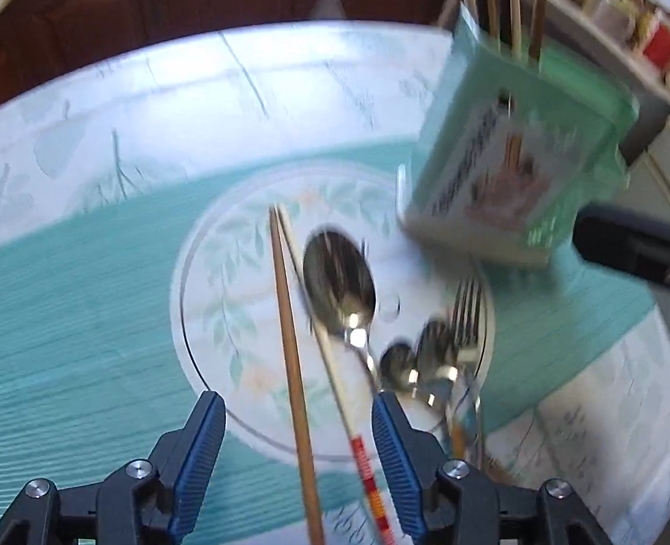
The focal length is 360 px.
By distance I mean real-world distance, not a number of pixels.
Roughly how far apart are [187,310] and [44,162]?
18.4 centimetres

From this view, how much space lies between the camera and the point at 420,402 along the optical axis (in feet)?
0.513

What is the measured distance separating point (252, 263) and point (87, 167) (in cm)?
14.6

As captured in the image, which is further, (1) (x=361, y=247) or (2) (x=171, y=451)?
(1) (x=361, y=247)

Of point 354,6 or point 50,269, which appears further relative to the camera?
point 354,6

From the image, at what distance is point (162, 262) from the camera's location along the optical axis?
6.78 inches

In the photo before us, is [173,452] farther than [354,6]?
No

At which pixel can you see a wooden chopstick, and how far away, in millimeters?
(295, 396), 150 millimeters

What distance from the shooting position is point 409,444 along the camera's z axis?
8.3 cm

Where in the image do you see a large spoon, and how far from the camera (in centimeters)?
[339, 284], 17.7 centimeters

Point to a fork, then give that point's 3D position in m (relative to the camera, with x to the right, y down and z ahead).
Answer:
(465, 314), at (0.071, 0.021, 0.185)

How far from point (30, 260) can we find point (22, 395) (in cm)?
8.3

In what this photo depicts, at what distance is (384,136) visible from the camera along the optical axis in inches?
9.85

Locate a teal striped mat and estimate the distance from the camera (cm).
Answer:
(45, 343), 13.9 cm

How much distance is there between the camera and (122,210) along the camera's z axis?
0.607ft

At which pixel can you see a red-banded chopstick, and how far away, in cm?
[357,438], 14.5 cm

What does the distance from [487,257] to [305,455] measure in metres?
0.154

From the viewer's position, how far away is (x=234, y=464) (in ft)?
0.432

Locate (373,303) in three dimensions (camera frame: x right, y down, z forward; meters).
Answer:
(0.019, 0.015, 0.175)

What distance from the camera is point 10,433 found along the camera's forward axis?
4.38 inches

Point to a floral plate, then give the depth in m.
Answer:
(221, 308), 0.165 m

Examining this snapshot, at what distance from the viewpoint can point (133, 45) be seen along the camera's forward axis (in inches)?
24.14

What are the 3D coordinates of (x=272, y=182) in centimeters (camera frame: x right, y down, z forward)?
(-3.7, -5.4, 21.0)
